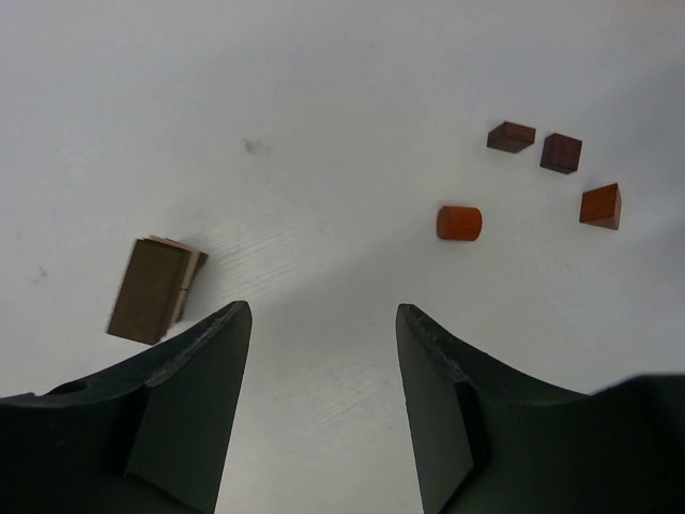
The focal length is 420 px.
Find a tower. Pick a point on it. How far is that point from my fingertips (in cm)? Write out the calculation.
Where the fingertips would meet: pixel (322, 311), depth: about 14.9 cm
Tower: pixel (154, 287), depth: about 25.0 cm
Ahead = object depth - fingertip depth = 25.0 - 14.9 = 10.1 cm
Right of the fingertips: about -10.5 cm
Down from the fingertips: about -0.3 cm
Distance = sqrt(ahead^2 + right^2 + down^2) = sqrt(10.1^2 + (-10.5)^2 + (-0.3)^2) = 14.6 cm
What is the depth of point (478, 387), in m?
0.075
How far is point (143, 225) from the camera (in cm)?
33.5
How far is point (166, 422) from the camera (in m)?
0.081
